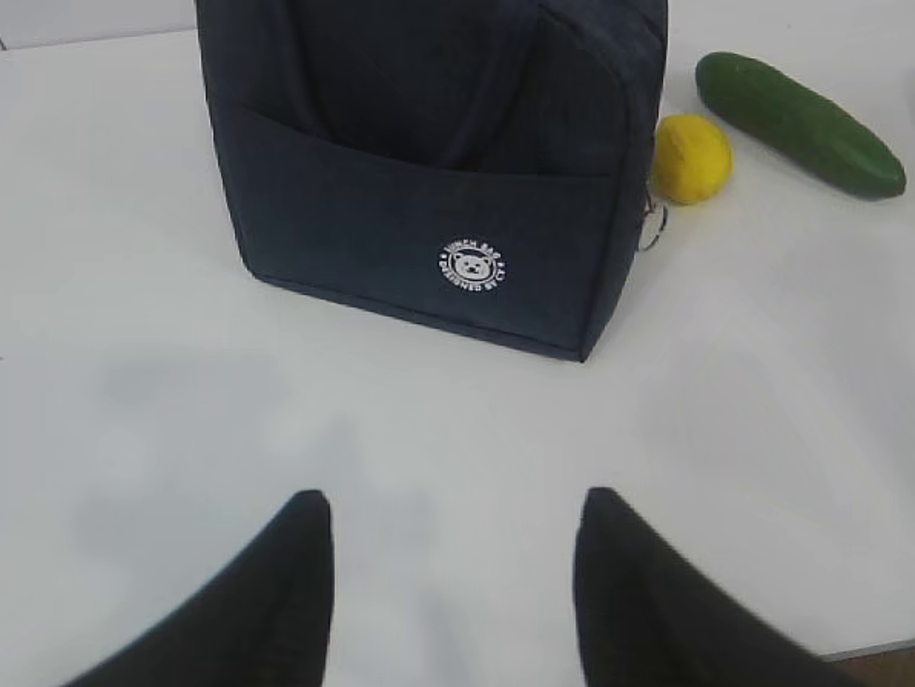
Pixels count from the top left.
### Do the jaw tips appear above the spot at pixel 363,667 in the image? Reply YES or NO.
YES

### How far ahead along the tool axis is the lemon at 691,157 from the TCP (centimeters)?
39.5

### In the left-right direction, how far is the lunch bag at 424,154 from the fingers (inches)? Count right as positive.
-0.4

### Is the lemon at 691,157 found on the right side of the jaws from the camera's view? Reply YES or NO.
YES

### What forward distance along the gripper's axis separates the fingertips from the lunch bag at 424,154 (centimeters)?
25.9

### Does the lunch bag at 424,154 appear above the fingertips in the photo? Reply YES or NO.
YES

